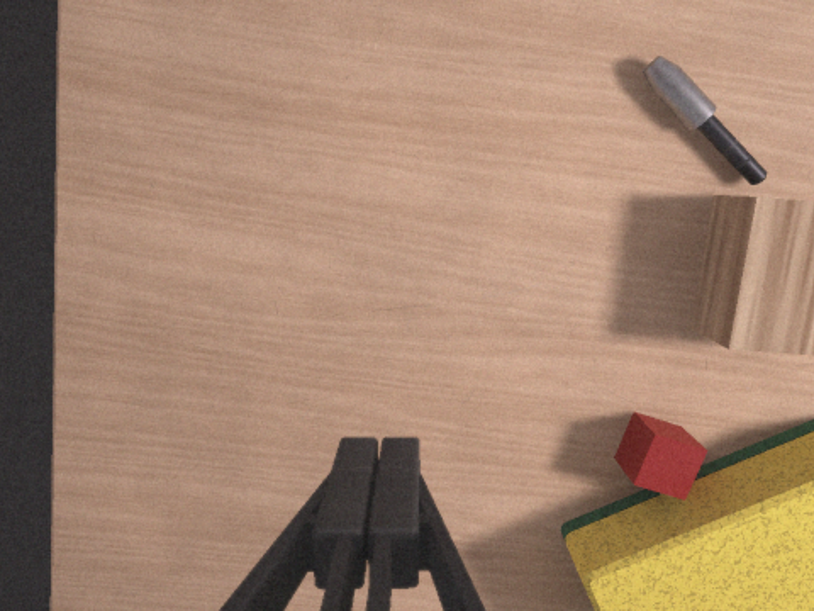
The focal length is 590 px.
How far is the spot at pixel (358, 425) laterally from where the fingertips are (centimetres)?
left 1.6cm
In this wrist-cam shot, should you move up or down to point straight at the block at pixel (777, 274)?
up
gap between jaw tips and the sponge at pixel (765, 533) (centimetres)?
~15.0cm
Measured only along the gripper's pointing direction, how far away from the fingertips is the block at pixel (660, 455) (centimetres)?
~7.1cm
